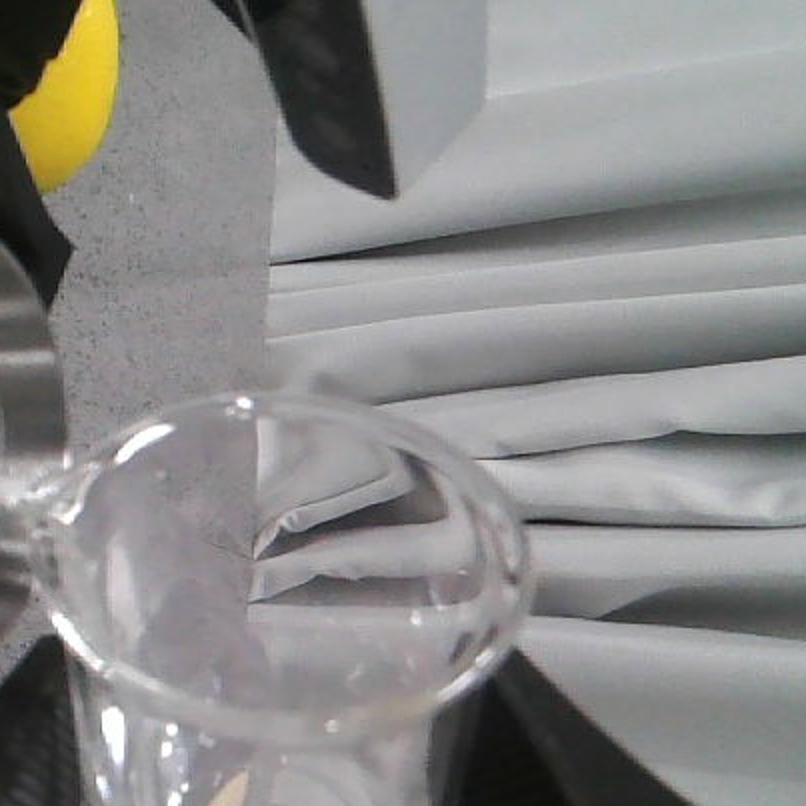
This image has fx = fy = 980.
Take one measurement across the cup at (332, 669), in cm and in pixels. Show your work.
Actual size: about 4.4 cm
Edge pixels: (73, 669), (493, 669)
Size in the image = 493 - 73 = 420 px
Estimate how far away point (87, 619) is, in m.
0.11
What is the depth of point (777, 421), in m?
0.54
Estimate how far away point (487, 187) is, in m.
0.63
